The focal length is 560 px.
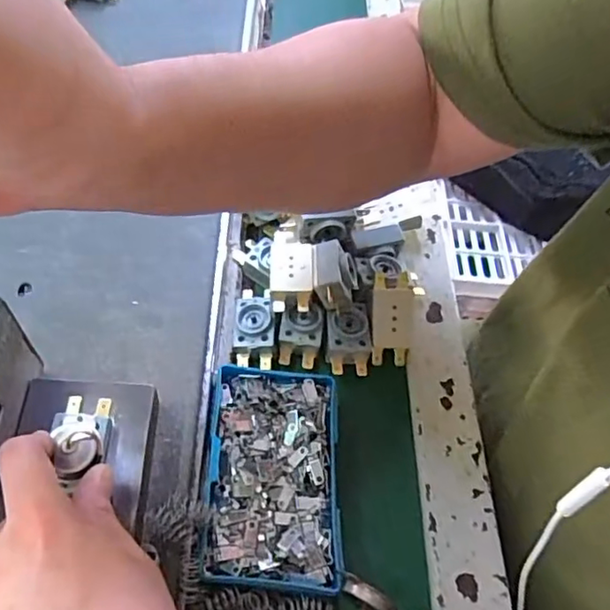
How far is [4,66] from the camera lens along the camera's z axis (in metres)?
0.102

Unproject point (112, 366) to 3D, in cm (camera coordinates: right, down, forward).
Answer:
(-11.3, 3.6, 31.2)

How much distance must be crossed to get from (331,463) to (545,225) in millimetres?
537

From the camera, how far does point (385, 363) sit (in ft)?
1.232

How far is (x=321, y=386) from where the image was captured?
0.334m

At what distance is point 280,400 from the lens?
1.077ft

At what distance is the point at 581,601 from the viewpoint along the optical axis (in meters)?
0.314

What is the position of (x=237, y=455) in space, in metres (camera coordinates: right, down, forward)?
(-0.039, 0.084, 0.311)

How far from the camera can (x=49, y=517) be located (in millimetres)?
183

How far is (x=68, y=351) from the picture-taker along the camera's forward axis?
0.312m

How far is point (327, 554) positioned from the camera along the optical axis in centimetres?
28.9

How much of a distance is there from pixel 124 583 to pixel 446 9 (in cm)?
28.1

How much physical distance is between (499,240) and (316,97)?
0.567m

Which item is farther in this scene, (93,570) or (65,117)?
(93,570)

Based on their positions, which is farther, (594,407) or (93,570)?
(594,407)

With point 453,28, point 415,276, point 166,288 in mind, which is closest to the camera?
point 453,28

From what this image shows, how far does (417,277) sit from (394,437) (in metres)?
0.120

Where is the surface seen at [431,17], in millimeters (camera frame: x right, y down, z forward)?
(60, -141, 279)

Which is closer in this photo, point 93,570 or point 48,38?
point 48,38

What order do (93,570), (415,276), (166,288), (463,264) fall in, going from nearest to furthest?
(93,570)
(166,288)
(415,276)
(463,264)

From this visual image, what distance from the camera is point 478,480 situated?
0.341 m

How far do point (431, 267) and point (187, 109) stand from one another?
283 mm

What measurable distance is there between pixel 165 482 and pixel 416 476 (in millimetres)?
145
